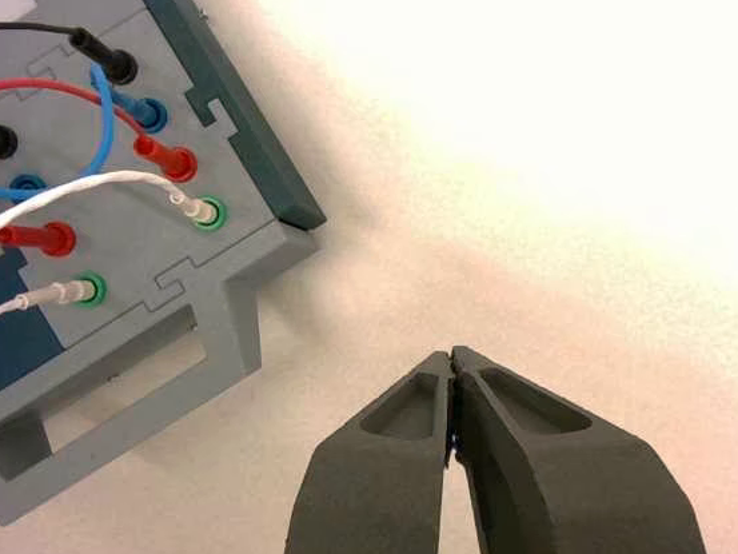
Tell me if the spot at <721, 310> is nearer to the camera than 17 cm. no
Give me the depth of the spot at <413, 171>. 30.8 cm
Could you work out the distance between the spot at <390, 75> and the spot at <721, 310>? 22.2 cm
Work out how far the spot at <86, 349> is from the camera's viewpoint. 23.6 cm
